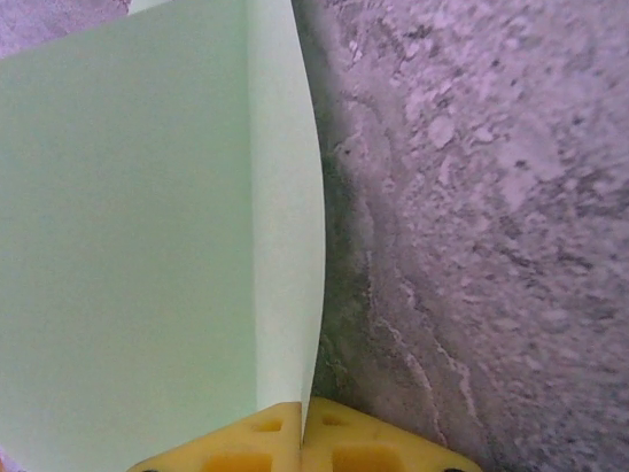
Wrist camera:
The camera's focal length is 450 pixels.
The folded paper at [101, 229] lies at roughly 3 in from the camera.
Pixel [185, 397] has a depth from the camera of 4 in.
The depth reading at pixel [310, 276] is 3 in.
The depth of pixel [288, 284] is 3 in.
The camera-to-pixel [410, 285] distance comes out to 3 in.
